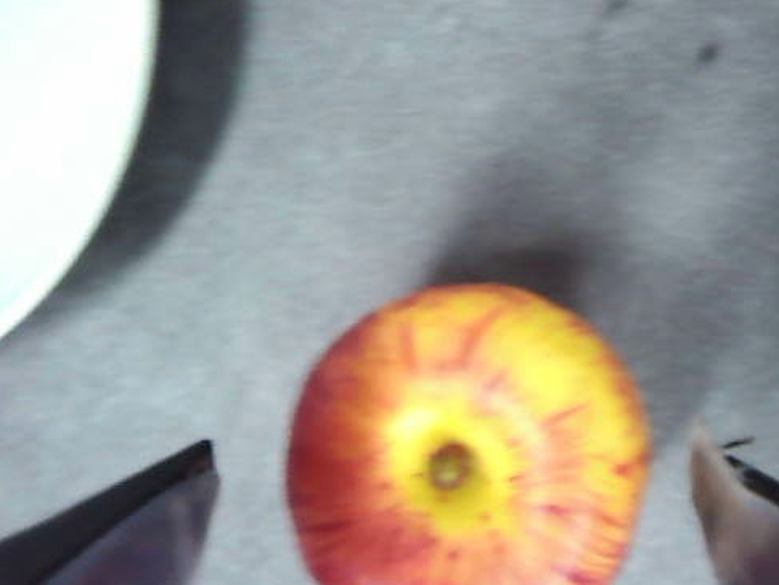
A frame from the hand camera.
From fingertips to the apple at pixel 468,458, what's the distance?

0.007 metres

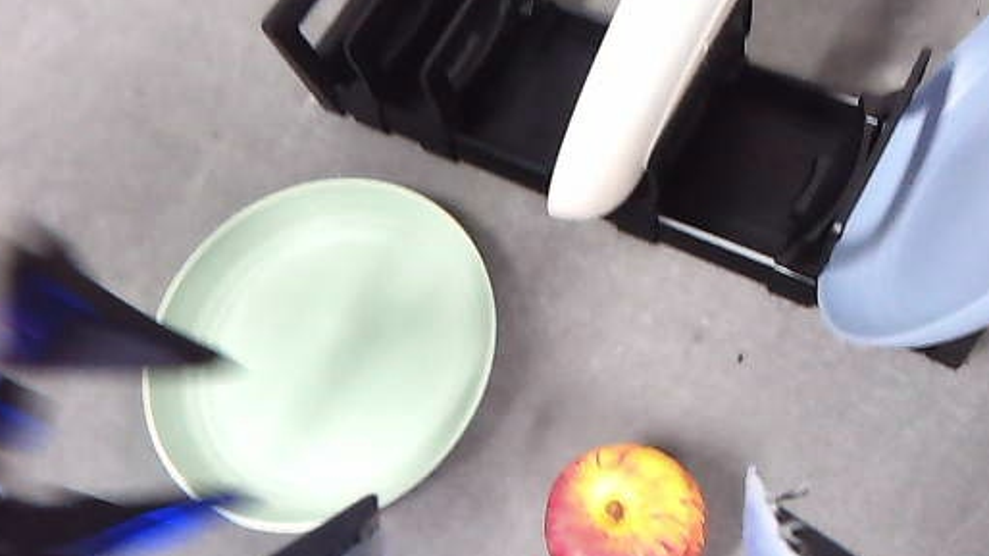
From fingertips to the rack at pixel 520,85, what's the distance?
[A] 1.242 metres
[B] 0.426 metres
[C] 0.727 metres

[B]

